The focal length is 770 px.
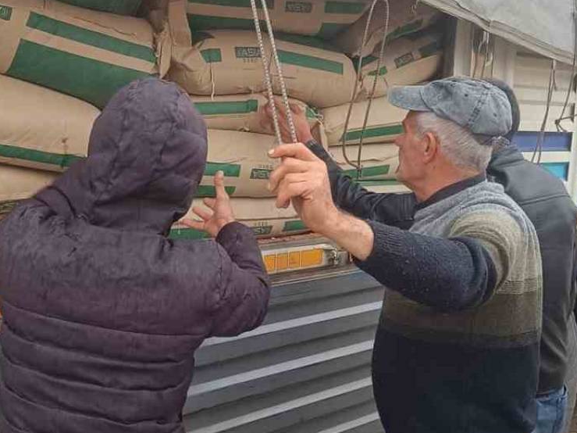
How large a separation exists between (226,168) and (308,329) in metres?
0.60

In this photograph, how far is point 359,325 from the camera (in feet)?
9.16

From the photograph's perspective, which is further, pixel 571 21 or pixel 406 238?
pixel 571 21

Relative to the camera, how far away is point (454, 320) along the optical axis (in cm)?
165

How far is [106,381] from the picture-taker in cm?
132

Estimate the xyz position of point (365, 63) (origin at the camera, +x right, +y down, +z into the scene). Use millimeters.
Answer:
(284, -570, 2907)

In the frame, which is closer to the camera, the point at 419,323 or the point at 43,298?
the point at 43,298

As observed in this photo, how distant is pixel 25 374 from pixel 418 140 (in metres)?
0.96

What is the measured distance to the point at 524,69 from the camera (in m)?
3.38

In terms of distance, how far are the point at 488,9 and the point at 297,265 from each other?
101 centimetres

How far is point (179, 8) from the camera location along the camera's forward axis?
233cm

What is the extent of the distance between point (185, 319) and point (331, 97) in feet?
5.20

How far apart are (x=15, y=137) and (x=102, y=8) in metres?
0.48

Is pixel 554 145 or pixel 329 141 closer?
pixel 329 141

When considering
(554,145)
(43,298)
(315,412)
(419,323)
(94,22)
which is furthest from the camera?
(554,145)

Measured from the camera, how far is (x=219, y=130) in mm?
2517

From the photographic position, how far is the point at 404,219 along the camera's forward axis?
7.83 ft

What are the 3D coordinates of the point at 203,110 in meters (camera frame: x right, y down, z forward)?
(-0.27, -0.33, 2.43)

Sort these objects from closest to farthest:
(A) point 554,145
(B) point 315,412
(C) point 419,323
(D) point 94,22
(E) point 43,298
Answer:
(E) point 43,298, (C) point 419,323, (D) point 94,22, (B) point 315,412, (A) point 554,145

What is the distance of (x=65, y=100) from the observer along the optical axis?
2.08 meters

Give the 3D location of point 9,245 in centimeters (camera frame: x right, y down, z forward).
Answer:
(-49, 5, 132)

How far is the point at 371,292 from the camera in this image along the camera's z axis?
9.31 feet

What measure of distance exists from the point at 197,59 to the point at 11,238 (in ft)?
3.88
